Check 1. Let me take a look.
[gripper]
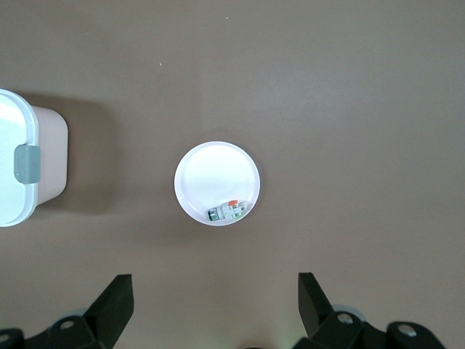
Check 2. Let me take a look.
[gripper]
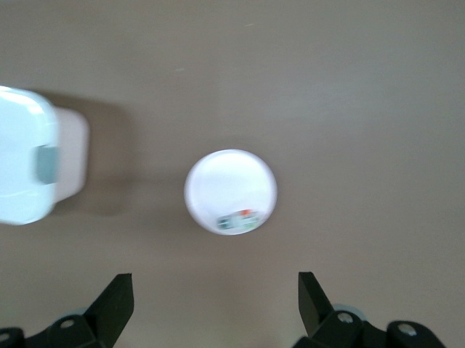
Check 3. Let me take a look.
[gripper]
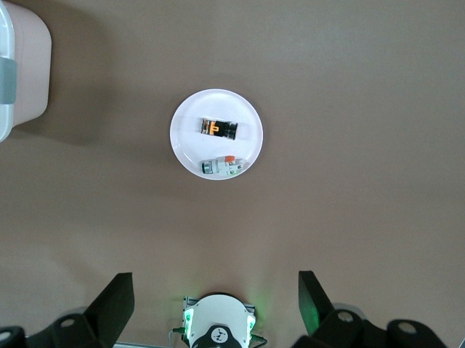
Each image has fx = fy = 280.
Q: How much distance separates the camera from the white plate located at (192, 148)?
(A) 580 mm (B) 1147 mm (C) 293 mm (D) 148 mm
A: A
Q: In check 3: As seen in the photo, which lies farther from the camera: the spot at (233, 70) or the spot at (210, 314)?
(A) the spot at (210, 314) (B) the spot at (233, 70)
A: A
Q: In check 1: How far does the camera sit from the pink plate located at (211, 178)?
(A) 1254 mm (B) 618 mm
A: B
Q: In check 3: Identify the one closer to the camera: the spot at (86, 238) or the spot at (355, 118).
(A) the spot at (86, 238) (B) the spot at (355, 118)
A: B
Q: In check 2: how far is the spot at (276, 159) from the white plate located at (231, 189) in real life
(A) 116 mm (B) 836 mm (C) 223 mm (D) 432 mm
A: A
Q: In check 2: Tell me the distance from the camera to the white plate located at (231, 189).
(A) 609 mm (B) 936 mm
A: A
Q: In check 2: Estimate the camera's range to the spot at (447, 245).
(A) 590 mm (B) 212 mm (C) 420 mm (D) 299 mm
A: A
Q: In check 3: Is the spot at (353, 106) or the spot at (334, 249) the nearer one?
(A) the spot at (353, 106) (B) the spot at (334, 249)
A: A
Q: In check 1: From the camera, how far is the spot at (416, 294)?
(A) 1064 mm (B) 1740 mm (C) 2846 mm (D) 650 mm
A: D
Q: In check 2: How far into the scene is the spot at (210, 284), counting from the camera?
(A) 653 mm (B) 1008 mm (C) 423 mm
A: A
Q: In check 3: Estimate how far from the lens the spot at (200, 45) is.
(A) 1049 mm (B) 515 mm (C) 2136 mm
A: B
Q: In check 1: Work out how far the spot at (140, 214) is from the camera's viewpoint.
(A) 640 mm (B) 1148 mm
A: A
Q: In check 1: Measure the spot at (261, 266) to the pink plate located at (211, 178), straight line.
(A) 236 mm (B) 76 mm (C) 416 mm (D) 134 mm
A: A
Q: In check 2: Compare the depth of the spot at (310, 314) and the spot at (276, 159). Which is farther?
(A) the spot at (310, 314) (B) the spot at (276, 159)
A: B
